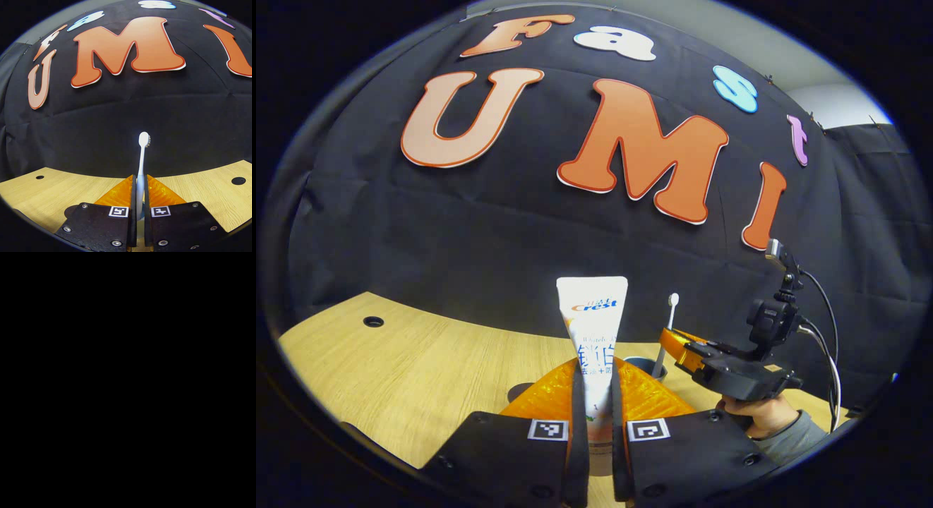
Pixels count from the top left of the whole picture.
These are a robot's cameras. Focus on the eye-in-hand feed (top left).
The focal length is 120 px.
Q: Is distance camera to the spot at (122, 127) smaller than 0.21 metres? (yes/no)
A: No
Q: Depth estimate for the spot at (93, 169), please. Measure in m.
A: The camera is 0.416 metres from the spot at (93, 169).
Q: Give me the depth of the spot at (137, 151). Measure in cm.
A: Roughly 34.2 centimetres.
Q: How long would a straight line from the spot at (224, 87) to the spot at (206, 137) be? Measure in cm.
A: Around 18.5 centimetres, point to point.
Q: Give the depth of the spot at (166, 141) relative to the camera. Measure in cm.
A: Looks like 30.9 centimetres.
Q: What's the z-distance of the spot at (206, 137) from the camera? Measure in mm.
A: Roughly 272 millimetres from the viewpoint.
